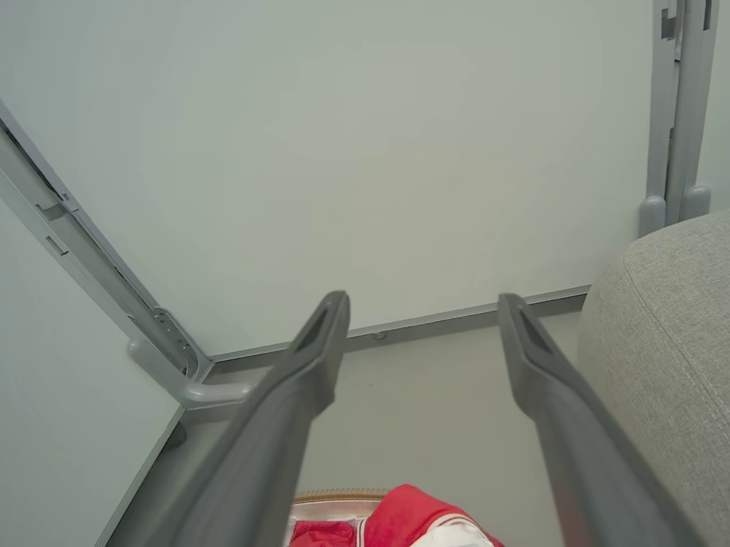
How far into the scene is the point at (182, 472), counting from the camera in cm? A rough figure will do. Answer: about 75 centimeters
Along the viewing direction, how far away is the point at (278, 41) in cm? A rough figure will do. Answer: about 51 centimeters
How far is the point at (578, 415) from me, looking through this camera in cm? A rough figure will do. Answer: about 7 centimeters
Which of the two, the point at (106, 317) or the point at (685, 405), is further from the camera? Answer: the point at (106, 317)
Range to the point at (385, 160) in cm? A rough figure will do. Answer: about 58 centimeters
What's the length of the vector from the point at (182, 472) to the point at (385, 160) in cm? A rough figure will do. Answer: about 70 centimeters
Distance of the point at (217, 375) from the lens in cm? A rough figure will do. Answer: about 93 centimeters
